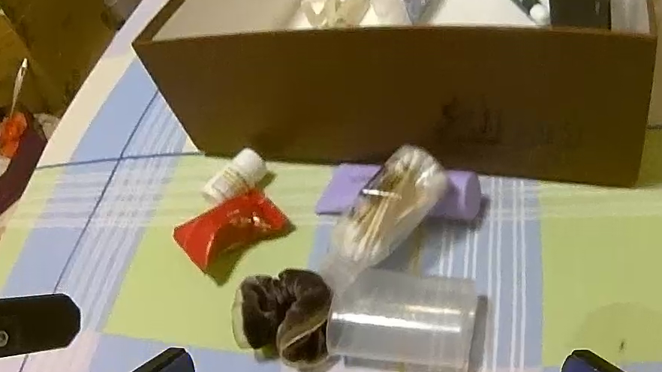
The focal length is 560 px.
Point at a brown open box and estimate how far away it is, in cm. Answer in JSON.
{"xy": [401, 97], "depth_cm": 32.9}
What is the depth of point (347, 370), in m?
0.306
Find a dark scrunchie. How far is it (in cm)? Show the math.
Location: (281, 310)
Endpoints: (235, 313), (328, 320)
Size in pixels = sqrt((328 - 235)**2 + (320 - 313)**2) = 93 px
Physical size ~ 5.2 cm
Depth = focal length * physical size / size in pixels = 560 * 5.2 / 93 = 31.3 cm
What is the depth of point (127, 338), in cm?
35.3
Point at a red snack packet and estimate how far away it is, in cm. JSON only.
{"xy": [228, 230], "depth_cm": 36.3}
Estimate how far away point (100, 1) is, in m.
1.350
